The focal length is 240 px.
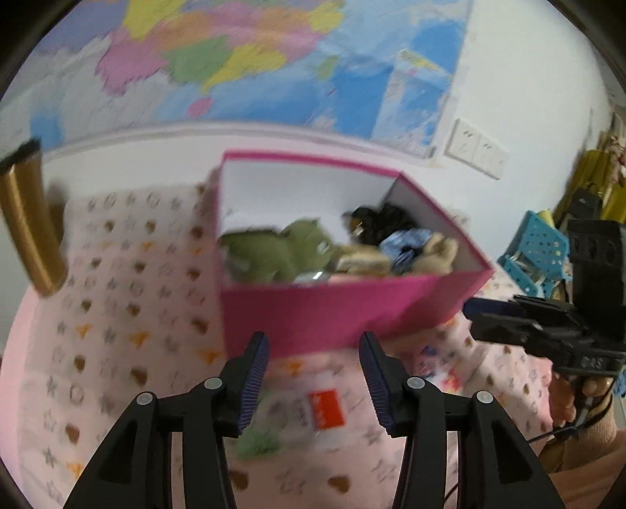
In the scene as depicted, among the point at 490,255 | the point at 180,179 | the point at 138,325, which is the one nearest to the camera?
the point at 138,325

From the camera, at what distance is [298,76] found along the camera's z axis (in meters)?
0.251

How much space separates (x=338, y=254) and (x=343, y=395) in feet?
0.512

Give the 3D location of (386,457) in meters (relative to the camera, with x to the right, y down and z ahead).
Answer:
(0.063, 0.158, 0.158)

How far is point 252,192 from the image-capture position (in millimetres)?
333

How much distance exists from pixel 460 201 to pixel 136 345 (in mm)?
669

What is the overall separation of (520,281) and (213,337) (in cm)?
99.1

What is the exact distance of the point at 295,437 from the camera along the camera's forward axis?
6.38 inches

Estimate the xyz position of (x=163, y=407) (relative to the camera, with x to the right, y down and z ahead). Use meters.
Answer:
(-0.051, 0.045, 0.061)

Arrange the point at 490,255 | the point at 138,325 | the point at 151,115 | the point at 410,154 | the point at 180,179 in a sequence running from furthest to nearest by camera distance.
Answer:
the point at 490,255 → the point at 410,154 → the point at 180,179 → the point at 151,115 → the point at 138,325

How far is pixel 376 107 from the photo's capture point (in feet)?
1.009

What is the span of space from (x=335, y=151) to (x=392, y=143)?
0.357 feet

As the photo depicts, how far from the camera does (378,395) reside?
78mm

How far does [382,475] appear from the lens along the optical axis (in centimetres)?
14.4

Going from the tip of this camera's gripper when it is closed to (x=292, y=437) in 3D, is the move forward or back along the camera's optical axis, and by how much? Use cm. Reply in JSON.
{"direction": "forward", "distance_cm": 3.0}

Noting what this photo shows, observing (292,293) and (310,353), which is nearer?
(292,293)

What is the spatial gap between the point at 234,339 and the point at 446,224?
0.299 m

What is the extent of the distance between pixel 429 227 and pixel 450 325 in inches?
5.75

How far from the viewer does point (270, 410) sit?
6.87 inches

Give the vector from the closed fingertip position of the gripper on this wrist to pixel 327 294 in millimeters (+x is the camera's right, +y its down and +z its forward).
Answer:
(9, -22, 25)

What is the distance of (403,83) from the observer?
11.07 inches

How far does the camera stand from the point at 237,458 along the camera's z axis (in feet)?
0.451

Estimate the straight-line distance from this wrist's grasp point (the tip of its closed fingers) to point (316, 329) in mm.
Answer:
60

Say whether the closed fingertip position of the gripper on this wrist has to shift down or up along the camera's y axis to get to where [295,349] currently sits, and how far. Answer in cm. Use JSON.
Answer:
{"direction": "down", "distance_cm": 3.2}

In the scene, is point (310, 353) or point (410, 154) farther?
point (410, 154)

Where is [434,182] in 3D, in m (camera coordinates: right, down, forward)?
(0.258, -0.197, 0.443)

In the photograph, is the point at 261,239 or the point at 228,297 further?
the point at 261,239
